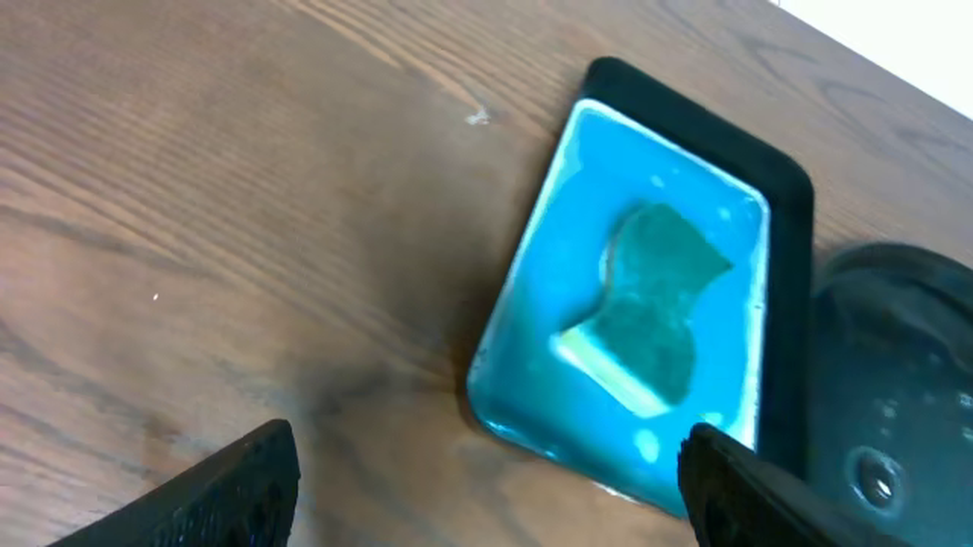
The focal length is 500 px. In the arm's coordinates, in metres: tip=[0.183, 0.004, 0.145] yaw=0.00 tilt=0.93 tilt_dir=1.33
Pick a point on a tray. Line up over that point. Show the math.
Tray: at (608, 289)
Spot straight below the gripper: (384, 479)
Gap right in the image ≈ 0.113 m
Gap up in the image ≈ 0.102 m
Image right, in the arm's axes = (cos(yaw), sin(yaw)) = (cos(0.00), sin(0.00)) = (1.000, 0.000)
Image up, in the arm's axes = (-sin(yaw), cos(yaw)) = (0.000, 1.000)
Move = gap right × image right + gap up × image up = 0.113 × (1.000, 0.000) + 0.102 × (0.000, 1.000) = (0.113, 0.102) m
Target = tip + move = (0.183, 0.004) + (0.113, 0.102) = (0.296, 0.106) m
Distance to move = √(0.113² + 0.102²) = 0.152 m
Lined up already (within 0.02 m)? 0.152 ≥ 0.02, so no
